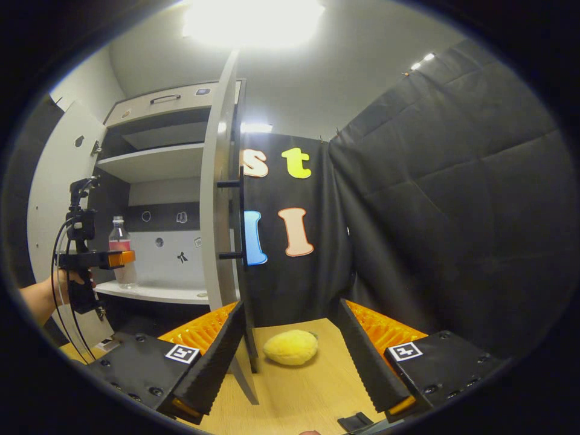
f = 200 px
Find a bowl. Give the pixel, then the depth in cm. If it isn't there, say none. none
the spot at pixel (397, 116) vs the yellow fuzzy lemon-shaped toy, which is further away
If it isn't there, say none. The spot at pixel (397, 116)
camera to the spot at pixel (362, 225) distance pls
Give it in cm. ~99.9 cm
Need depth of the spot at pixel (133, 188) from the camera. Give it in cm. ~66.0 cm
